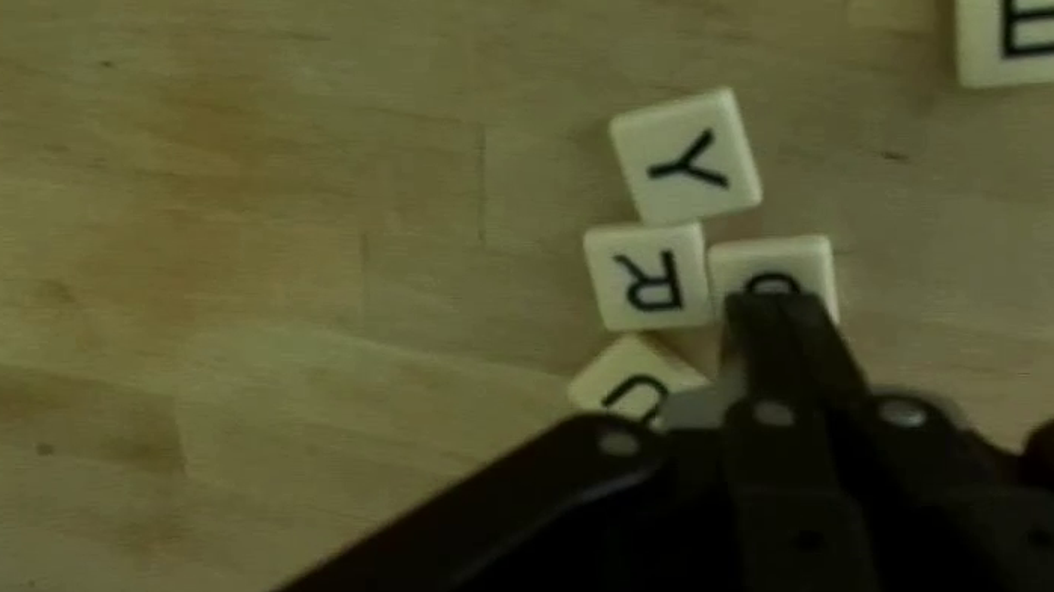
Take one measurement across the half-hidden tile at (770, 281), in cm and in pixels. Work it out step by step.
Real size ~ 1.9 cm
Edge pixels: (711, 286), (836, 277)
Size in the image = sqrt((836 - 711)**2 + (286 - 277)**2) = 125 px
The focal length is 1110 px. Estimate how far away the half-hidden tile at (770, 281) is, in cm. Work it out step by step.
Depth = focal length * real size / size in the image = 1110 * 1.9 / 125 = 16.9 cm
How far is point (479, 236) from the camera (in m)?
0.18
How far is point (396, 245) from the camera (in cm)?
18.8
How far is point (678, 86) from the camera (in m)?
0.16
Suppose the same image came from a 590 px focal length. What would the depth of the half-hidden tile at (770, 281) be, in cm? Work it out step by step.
Depth = focal length * real size / size in the image = 590 * 1.9 / 125 = 9.0 cm
